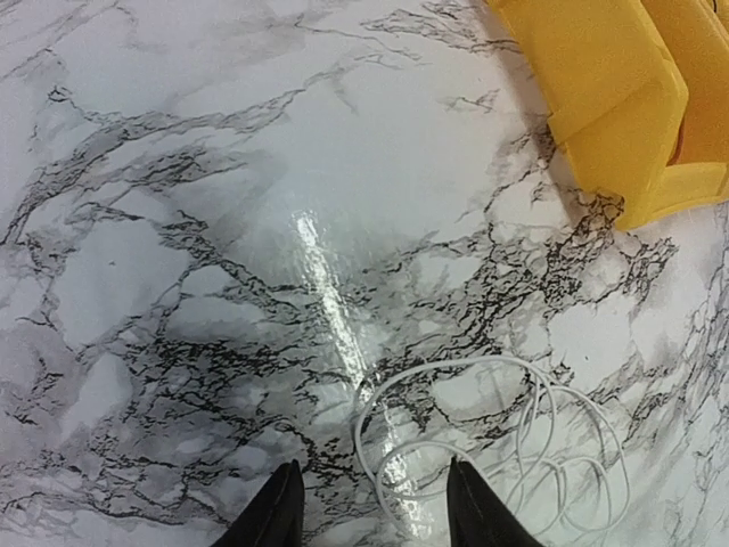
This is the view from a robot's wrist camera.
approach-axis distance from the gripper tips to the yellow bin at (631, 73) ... 2.8in
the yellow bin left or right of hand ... Right
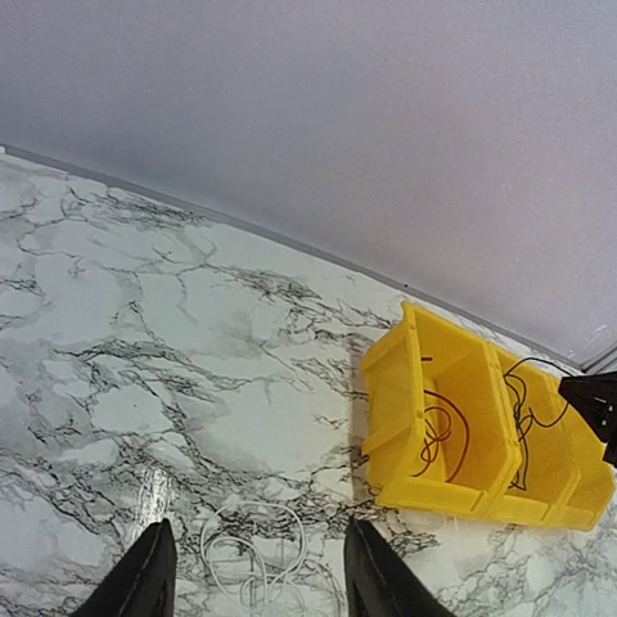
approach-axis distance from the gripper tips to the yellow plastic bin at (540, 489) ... 8.2in
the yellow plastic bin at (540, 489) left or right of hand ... Right
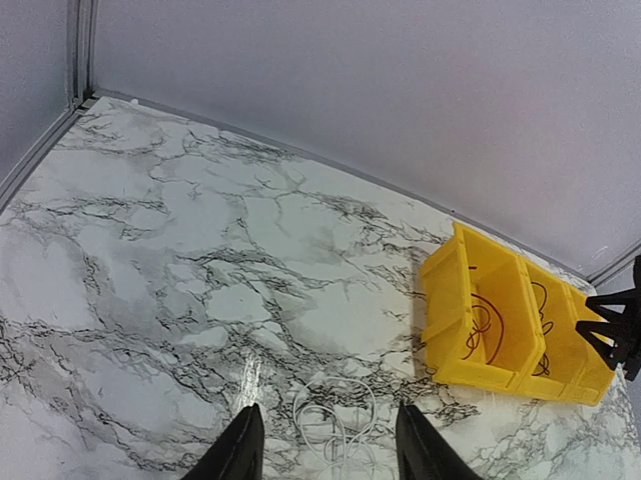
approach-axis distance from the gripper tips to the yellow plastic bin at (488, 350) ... 8.9in
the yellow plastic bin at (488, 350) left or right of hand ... Right
